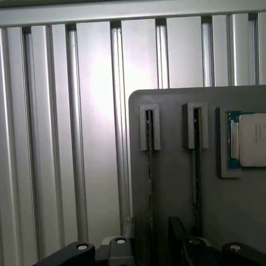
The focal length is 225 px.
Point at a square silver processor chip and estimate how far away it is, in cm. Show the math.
Location: (261, 139)
Endpoints: (263, 113), (263, 166)
Apparent size = 166 - 113 = 53 px
Physical size ≈ 4.2 cm
Depth = focal length · physical size / apparent size = 225 · 4.2 / 53 = 17.8 cm
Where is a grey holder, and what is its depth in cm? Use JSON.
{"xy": [249, 211], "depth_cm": 19.1}
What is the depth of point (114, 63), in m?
0.201
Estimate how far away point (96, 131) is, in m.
0.202
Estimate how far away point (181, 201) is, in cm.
19.2
